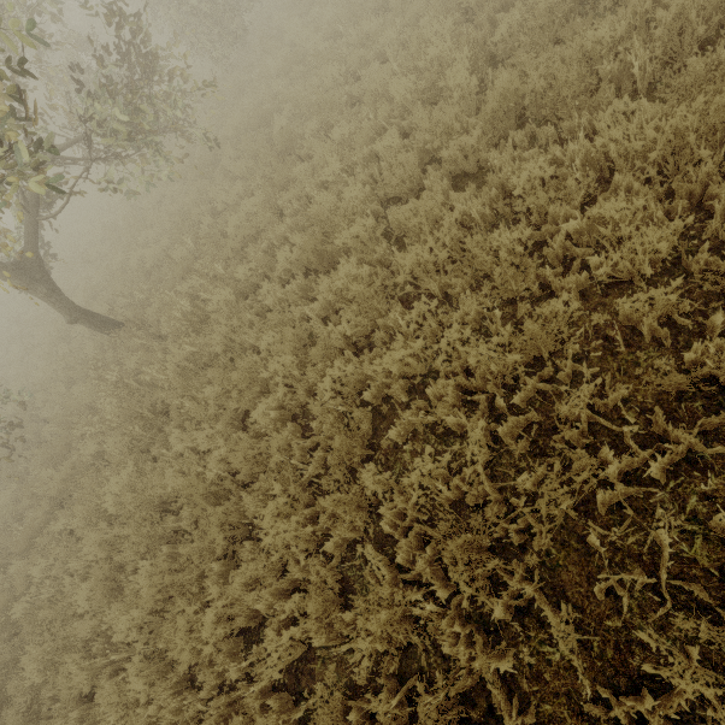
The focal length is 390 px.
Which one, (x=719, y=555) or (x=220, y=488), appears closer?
(x=719, y=555)

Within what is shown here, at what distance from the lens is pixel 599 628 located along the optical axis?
9.23 feet

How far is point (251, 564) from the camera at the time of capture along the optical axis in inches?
170

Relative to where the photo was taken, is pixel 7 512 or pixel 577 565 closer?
pixel 577 565

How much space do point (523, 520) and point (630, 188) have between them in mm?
3416

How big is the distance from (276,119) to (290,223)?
432 cm

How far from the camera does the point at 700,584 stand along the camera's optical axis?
2.58m

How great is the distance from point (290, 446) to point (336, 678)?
2.50 m

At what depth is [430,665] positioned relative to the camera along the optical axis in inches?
131

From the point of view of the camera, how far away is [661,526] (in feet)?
9.29

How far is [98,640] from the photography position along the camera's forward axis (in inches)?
222

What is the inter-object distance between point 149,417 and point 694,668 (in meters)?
7.42

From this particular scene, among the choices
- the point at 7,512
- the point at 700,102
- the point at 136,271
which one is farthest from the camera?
the point at 136,271

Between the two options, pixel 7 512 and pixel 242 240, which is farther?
pixel 7 512

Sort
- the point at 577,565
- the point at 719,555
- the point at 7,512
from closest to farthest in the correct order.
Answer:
the point at 719,555, the point at 577,565, the point at 7,512

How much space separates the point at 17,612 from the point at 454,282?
901cm

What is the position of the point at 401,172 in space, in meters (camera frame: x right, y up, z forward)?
(0.59, 2.85, 5.78)

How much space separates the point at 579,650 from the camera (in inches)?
111

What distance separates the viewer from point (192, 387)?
6740mm

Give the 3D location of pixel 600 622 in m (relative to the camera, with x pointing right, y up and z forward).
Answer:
(1.76, -1.92, 2.82)

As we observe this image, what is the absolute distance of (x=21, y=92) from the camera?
398cm

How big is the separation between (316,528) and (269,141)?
30.7ft

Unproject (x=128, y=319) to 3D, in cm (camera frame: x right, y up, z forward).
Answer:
(-530, 97, 882)
